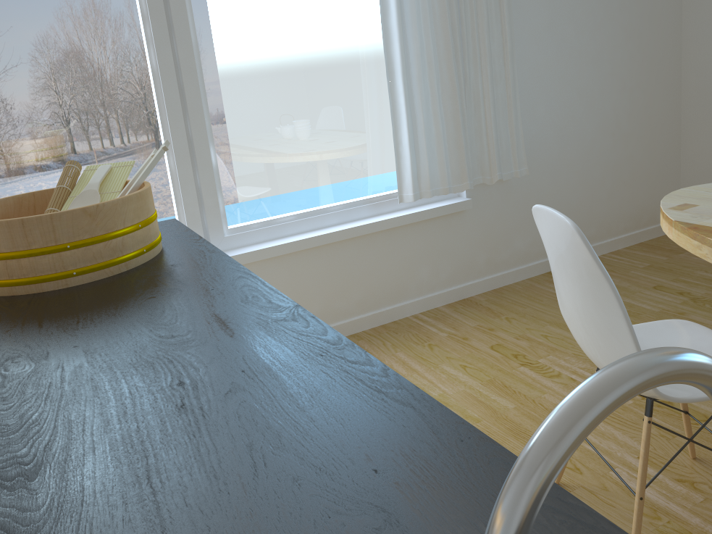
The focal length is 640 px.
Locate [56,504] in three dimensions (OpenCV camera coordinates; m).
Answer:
(-0.25, 0.20, 0.55)

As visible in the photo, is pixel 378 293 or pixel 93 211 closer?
pixel 93 211

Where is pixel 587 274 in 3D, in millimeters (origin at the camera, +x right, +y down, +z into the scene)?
(517, 15, 1444)

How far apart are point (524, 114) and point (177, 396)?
3075 millimetres

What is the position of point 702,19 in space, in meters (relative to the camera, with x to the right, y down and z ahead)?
(2.05, -1.46, 3.72)

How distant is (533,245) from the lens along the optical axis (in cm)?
365

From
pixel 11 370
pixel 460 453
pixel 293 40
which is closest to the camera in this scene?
pixel 460 453

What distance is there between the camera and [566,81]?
351cm

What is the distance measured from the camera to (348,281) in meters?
3.13

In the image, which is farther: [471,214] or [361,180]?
[471,214]

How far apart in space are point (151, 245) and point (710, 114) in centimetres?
372

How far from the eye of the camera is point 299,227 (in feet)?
9.87

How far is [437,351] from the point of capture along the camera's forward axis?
2908 millimetres

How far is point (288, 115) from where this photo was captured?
9.50 ft

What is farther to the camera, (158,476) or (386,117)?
(386,117)

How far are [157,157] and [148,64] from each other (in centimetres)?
136

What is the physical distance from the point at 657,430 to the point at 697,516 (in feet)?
1.37

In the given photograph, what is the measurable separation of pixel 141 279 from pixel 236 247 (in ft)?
5.72

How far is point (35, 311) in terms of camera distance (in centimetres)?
105

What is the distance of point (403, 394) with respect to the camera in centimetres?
66

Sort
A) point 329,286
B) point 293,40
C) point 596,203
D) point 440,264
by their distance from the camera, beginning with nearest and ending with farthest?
point 293,40 → point 329,286 → point 440,264 → point 596,203

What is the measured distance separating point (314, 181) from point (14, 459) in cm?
248

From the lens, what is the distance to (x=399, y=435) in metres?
0.59
